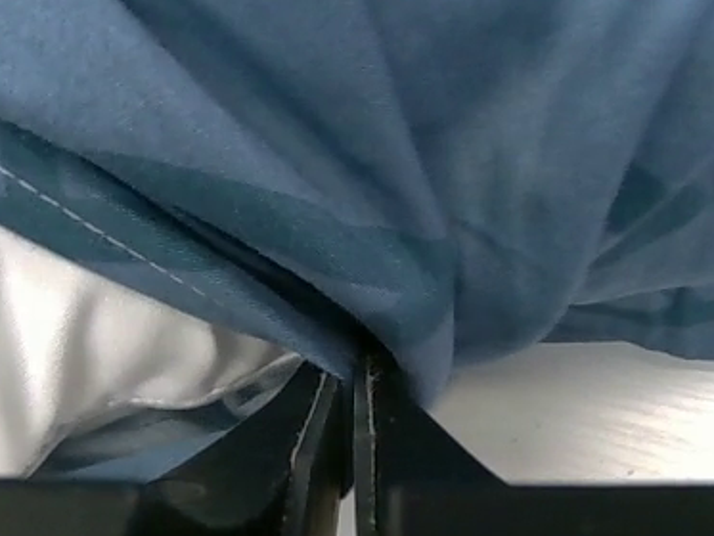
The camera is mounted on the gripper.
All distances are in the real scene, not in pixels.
How much distance lies between the spot at <397, 131> and the spot at <87, 123>, point to point? Use a full sentence. distance from the spot at <397, 131> to the spot at <87, 123> is roughly 4.4 cm
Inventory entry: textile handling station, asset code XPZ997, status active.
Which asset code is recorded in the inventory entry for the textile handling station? The recorded asset code is XPZ997.
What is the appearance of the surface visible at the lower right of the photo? A pale, shiny, smooth surface
Depth to the spot near <538, 54>, please. Use a full sentence. The spot near <538, 54> lies at roughly 11.4 cm from the camera.
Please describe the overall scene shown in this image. A close-up view shows a dark gripper at the bottom of the frame pinching a gathered piece of blue fabric. The fabric has darker patterned areas and a line of pale stitching, and it fills most of the upper part of the view. White fabric lies at the left, and a pale, shiny surface is visible at the lower right.
what depth is the spot at <397, 131> at
Use a full sentence. The spot at <397, 131> lies at roughly 11.4 cm from the camera.
How far apart are the spot near <538, 54> and the spot at <452, 94> in real space, point to point? Use a full sentence. The distance of the spot near <538, 54> from the spot at <452, 94> is about 1.4 cm.
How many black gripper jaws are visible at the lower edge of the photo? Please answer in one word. Two
